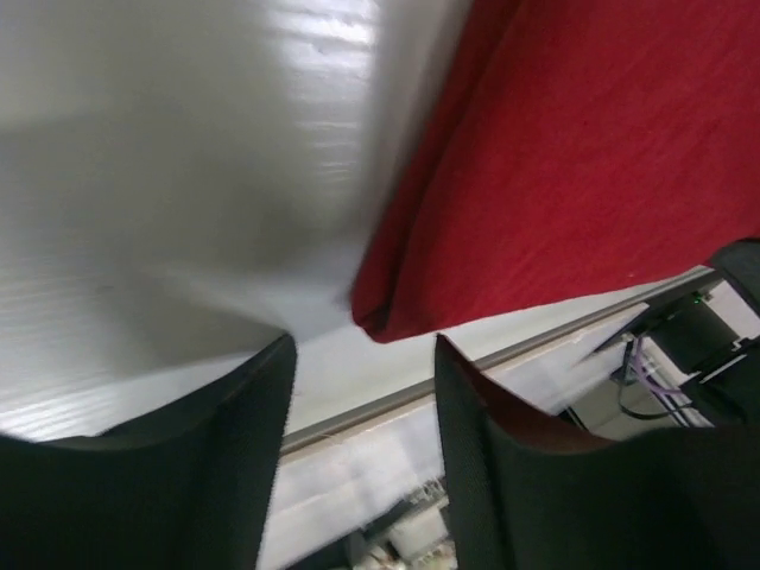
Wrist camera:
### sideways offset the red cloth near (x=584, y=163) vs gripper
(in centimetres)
Right by 6.6 cm

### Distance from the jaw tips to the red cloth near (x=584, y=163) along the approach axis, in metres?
0.035 m

